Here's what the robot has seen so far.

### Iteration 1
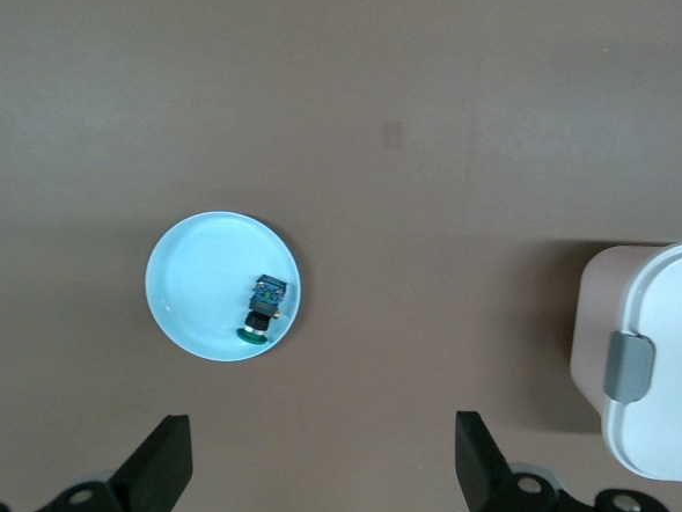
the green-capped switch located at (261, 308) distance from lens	52.7 cm.
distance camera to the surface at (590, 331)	48.6 cm.

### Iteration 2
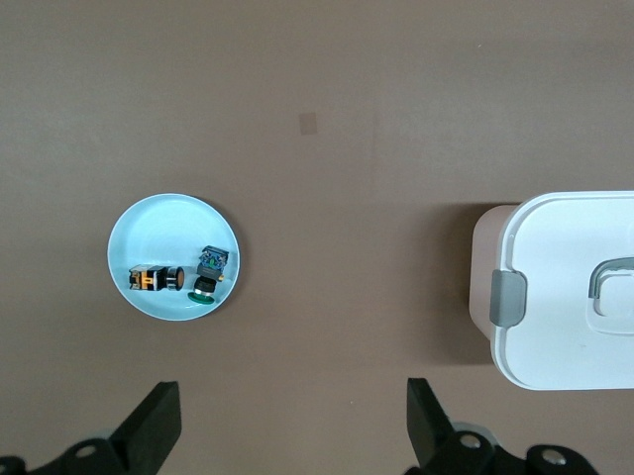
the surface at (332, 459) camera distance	61.6 cm.
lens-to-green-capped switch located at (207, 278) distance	53.8 cm.
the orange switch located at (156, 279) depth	51.9 cm.
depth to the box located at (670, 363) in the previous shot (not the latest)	39.6 cm.
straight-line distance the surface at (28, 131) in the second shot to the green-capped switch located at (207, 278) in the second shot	31.6 cm.
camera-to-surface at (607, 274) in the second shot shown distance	42.6 cm.
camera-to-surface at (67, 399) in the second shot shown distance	58.0 cm.
